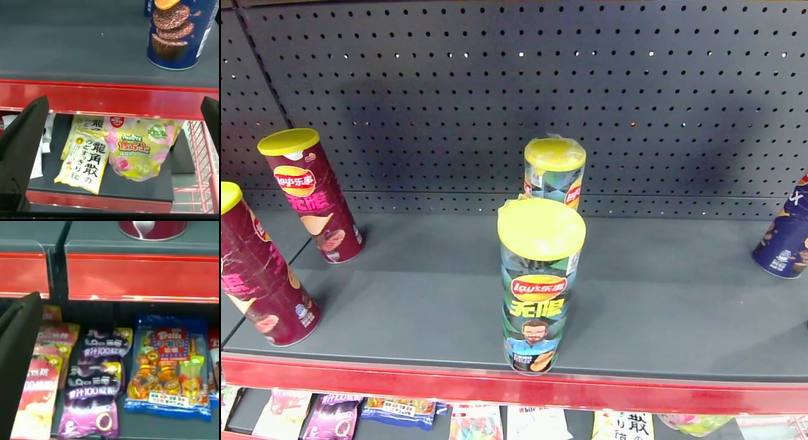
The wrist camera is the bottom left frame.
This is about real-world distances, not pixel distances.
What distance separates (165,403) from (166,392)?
21 mm

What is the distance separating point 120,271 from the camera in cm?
26.5

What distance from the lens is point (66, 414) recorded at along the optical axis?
1.977 ft

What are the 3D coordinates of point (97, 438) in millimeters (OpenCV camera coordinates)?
(-19, 193, 573)

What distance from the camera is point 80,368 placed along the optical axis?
671 mm

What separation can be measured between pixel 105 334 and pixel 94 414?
192mm

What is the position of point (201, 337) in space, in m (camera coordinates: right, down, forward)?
(0.204, 0.016, 0.674)

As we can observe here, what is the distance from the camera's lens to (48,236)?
0.937ft

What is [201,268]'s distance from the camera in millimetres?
253

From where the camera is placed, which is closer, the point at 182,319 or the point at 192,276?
the point at 192,276

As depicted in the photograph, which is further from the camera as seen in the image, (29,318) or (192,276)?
(192,276)

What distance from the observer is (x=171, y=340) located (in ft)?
2.18

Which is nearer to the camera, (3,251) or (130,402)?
(3,251)

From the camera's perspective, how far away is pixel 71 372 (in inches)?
26.33

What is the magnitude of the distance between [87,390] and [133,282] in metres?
0.40

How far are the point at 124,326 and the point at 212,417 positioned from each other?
282 mm

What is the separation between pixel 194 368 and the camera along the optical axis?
24.46 inches

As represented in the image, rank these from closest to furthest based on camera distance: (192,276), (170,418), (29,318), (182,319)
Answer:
1. (29,318)
2. (192,276)
3. (170,418)
4. (182,319)

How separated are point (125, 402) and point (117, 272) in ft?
1.24

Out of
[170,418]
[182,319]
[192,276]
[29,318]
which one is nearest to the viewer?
[29,318]

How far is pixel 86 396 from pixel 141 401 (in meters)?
0.11

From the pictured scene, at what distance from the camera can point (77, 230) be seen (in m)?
0.29

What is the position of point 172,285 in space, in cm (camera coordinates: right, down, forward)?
(5.4, -3.8, 26.2)
